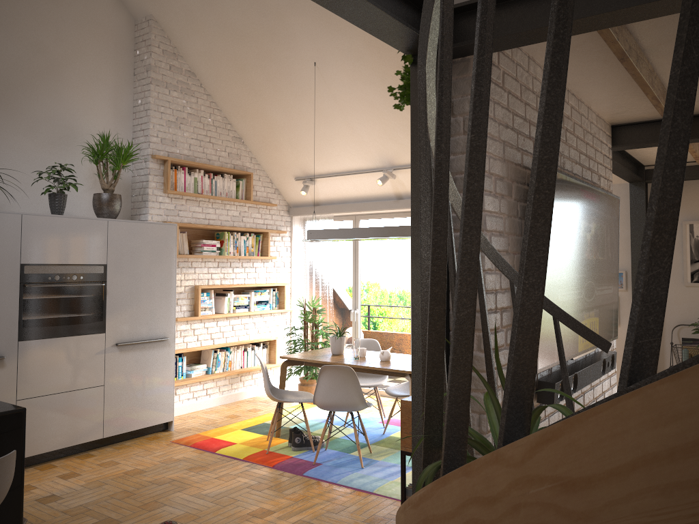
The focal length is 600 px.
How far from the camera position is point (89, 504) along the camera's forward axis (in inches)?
158

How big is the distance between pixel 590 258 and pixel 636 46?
107cm

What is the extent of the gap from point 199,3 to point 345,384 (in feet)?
13.0

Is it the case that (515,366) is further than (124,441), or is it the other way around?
(124,441)

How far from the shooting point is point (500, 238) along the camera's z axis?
2.28m

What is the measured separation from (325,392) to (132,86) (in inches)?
155

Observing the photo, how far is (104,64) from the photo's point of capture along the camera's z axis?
6.20 metres

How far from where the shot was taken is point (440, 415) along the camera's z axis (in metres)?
1.31

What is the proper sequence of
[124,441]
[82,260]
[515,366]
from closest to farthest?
[515,366] < [82,260] < [124,441]

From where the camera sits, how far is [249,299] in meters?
7.49

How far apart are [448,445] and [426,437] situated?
210 mm

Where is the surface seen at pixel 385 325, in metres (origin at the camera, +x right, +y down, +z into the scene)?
(0.44, 1.09, 7.45)

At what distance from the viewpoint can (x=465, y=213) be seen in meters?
1.06

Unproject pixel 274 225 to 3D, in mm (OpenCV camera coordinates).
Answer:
(-965, -140, 7810)

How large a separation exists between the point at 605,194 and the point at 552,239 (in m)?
0.96

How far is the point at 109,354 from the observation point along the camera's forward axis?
5287 millimetres

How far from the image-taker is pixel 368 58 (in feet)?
18.8

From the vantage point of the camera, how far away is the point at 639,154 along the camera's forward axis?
4.93 meters

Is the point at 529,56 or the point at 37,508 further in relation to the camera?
the point at 37,508

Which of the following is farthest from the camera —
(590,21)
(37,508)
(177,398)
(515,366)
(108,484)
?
(177,398)

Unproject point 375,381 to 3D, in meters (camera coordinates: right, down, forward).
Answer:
(0.26, 1.47, 6.15)

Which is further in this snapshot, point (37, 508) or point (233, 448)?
point (233, 448)

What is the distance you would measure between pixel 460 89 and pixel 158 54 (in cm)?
503
